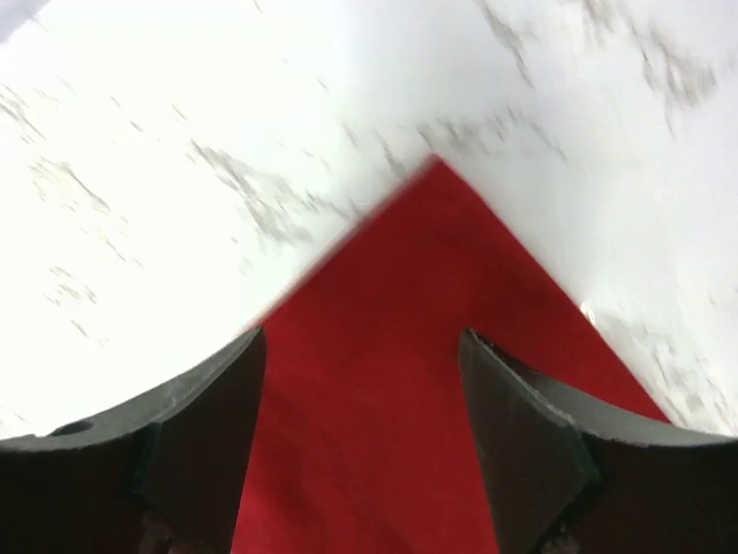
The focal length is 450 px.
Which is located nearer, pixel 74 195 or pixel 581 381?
pixel 581 381

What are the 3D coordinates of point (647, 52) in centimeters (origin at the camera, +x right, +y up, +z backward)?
(7.7, 6.2, -12.3)

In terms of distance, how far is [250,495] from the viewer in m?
0.190

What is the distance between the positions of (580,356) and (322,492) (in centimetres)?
11.2

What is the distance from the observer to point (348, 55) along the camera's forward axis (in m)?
0.146

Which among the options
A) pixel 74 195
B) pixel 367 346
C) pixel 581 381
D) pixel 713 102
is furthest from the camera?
pixel 74 195

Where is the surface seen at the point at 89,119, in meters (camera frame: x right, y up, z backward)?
(-0.112, 0.064, -0.180)

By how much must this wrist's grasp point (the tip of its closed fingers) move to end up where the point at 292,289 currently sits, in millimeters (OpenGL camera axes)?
(-26, 17, -20)

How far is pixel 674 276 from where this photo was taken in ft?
0.433

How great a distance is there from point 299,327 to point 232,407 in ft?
0.204

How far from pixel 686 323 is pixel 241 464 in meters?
0.134

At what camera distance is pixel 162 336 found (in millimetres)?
191

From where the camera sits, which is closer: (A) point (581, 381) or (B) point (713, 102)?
(B) point (713, 102)

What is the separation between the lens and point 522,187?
5.47 inches

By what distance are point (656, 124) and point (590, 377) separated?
78 mm

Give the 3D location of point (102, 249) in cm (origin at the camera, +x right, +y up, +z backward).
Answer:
(-11.3, 1.2, -19.1)

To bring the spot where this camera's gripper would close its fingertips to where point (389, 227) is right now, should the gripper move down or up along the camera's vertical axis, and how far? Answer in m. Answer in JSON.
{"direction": "up", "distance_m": 0.038}

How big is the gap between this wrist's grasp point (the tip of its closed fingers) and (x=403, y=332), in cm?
1.8

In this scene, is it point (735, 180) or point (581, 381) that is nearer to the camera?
point (735, 180)

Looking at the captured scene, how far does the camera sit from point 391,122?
0.479 ft

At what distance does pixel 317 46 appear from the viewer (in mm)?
148

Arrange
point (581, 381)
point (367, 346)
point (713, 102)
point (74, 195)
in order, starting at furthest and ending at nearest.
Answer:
1. point (74, 195)
2. point (367, 346)
3. point (581, 381)
4. point (713, 102)

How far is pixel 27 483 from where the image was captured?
0.048 meters

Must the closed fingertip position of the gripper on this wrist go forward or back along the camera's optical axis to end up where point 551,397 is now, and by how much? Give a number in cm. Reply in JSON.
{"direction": "back", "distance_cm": 6.1}

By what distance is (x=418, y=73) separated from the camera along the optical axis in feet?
0.462

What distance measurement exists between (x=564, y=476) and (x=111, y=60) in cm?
20.0
